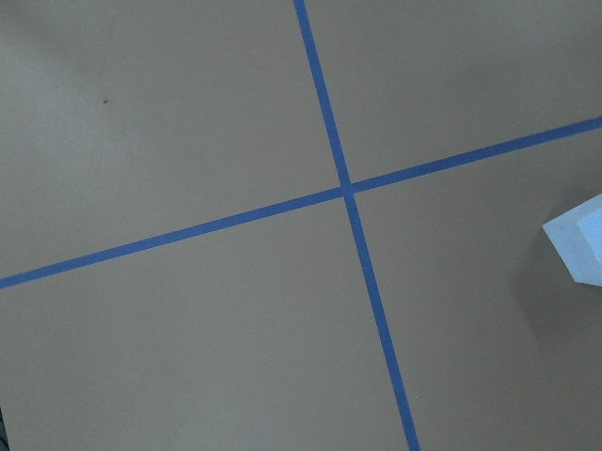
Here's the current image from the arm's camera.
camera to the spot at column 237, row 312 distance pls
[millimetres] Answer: 426 mm.
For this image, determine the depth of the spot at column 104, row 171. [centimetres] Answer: 44.3 cm.
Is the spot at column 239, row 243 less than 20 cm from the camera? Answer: No.
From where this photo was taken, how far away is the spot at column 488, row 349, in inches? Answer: 15.8 in.
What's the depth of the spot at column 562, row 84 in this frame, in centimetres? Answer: 40.0 cm.
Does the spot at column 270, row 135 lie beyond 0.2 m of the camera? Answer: Yes.
